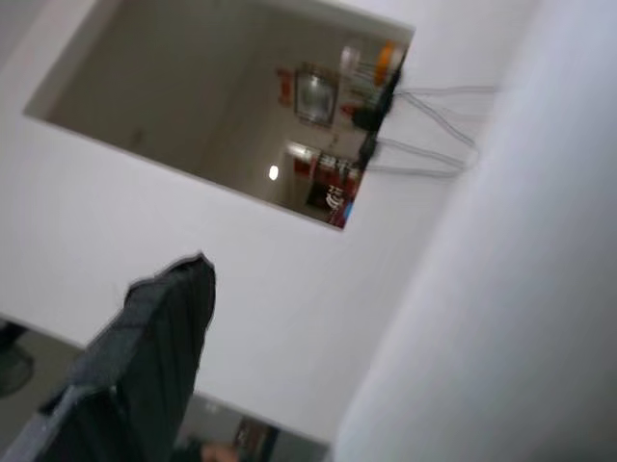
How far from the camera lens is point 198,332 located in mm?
91

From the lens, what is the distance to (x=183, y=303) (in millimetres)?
85
